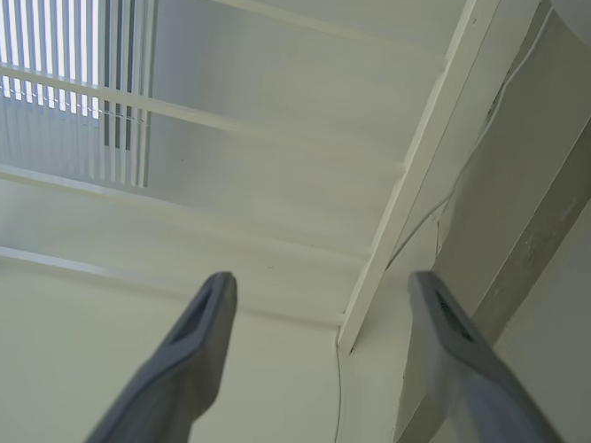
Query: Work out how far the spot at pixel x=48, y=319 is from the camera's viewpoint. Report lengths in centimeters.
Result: 91.0
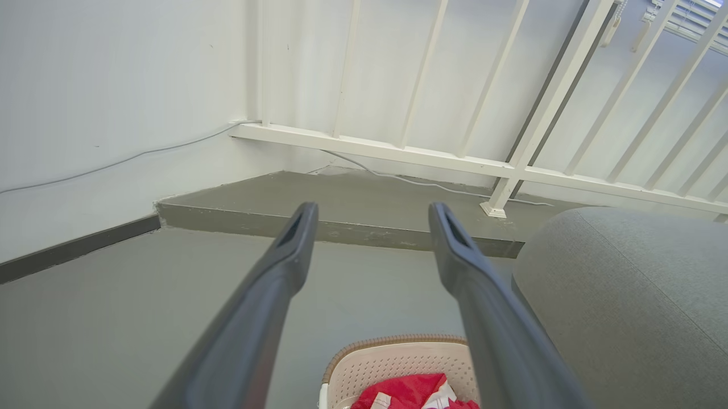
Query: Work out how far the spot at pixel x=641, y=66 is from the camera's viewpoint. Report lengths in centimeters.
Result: 74.2
